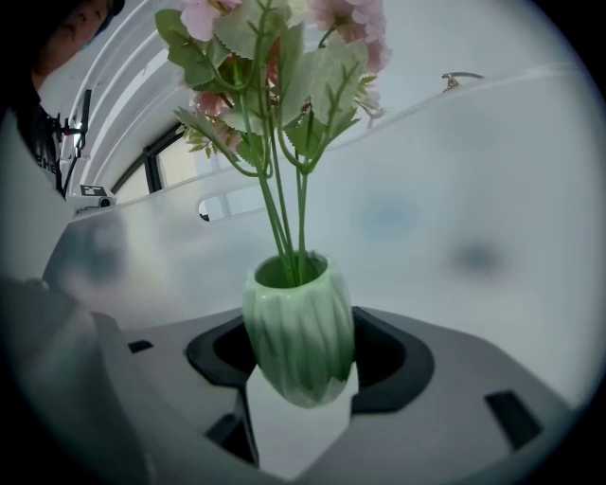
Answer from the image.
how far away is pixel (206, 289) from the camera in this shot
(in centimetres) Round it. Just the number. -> 47
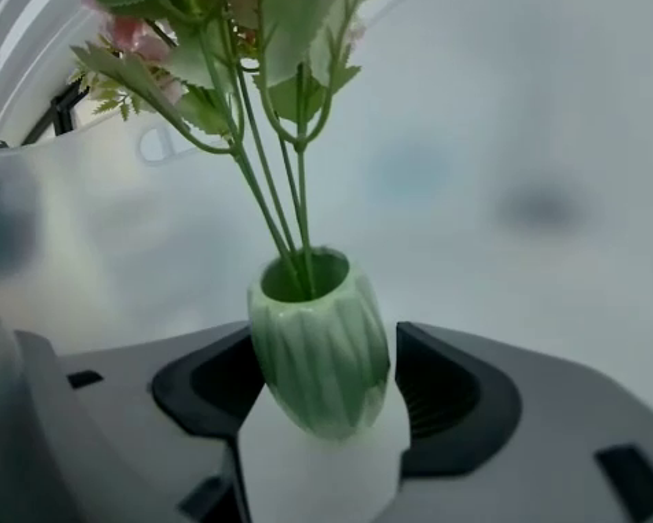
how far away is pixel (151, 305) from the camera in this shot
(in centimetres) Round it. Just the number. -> 47
